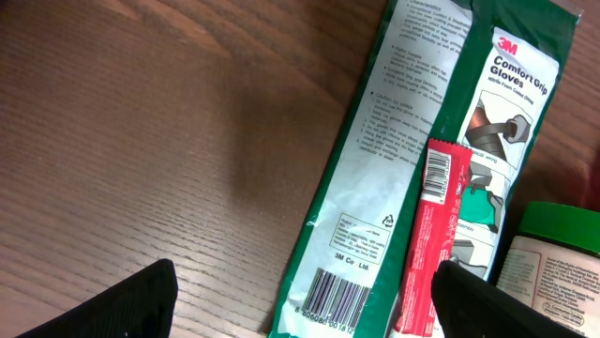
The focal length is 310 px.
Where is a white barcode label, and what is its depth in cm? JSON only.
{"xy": [438, 159], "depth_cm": 19.5}
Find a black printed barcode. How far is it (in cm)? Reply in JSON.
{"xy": [336, 299], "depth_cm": 19.1}
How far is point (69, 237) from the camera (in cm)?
18.2
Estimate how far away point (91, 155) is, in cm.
18.3
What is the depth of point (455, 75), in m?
0.198
